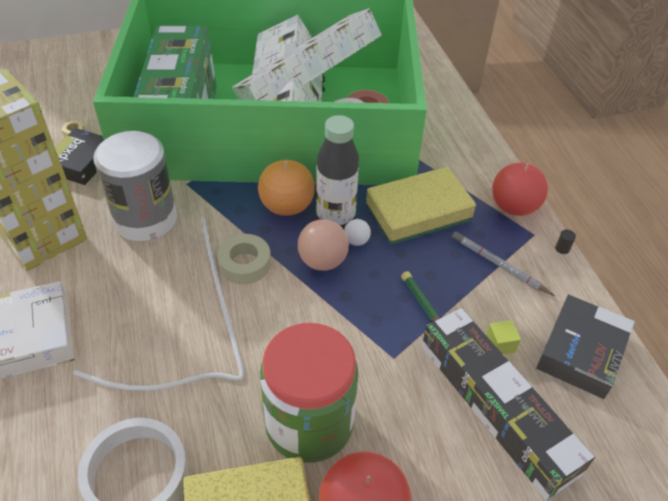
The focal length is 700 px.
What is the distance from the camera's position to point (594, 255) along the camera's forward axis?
205.3 cm

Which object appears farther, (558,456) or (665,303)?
(665,303)

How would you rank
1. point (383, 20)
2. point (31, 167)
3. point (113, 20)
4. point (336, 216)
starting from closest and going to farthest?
1. point (31, 167)
2. point (336, 216)
3. point (383, 20)
4. point (113, 20)

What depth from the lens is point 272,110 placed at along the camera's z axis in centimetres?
80.3

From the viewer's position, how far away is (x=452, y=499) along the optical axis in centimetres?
62.7

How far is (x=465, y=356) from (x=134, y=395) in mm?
325

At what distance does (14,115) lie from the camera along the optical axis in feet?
2.166

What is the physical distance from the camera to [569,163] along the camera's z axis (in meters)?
2.315

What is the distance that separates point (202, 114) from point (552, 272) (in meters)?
0.441

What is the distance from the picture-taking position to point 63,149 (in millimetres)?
885

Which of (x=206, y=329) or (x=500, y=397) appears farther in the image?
(x=206, y=329)

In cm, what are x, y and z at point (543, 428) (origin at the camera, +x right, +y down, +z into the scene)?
(18.8, 16.0, 63.0)

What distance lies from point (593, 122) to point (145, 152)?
2.065 metres

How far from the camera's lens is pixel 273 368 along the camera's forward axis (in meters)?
0.579

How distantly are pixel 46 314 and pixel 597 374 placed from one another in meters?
0.553

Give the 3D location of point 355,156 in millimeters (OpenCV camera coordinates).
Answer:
(23, -102, 761)

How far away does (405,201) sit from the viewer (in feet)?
2.724
